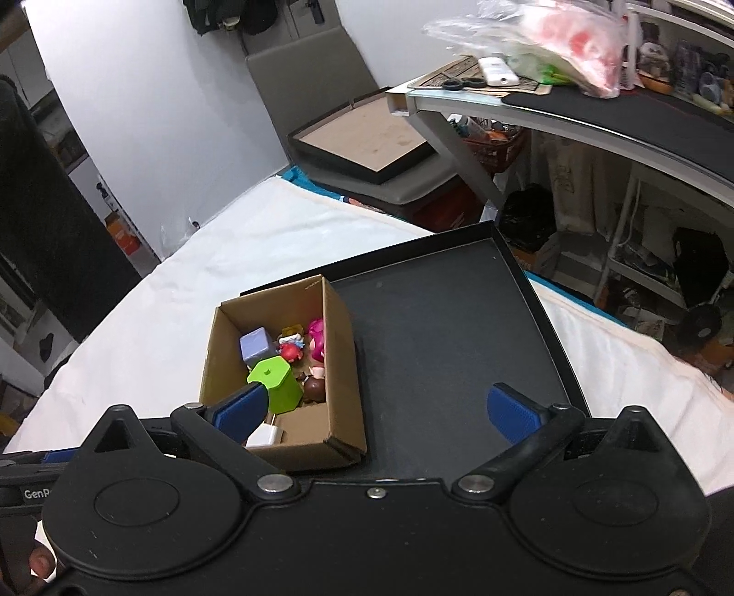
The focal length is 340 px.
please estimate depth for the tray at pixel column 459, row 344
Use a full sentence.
The distance between the lens and the tray at pixel column 459, row 344 is 15.5 inches.
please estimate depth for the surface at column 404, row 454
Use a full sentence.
The distance between the lens and the surface at column 404, row 454 is 13.0 inches.
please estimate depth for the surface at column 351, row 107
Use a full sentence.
The distance between the lens and the surface at column 351, row 107 is 35.2 inches.
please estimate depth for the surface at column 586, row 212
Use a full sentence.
The distance between the lens and the surface at column 586, row 212 is 23.5 inches.
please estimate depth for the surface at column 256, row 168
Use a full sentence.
The distance between the lens and the surface at column 256, row 168 is 65.0 inches.
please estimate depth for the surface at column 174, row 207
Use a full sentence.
The distance between the lens and the surface at column 174, row 207 is 55.7 inches.
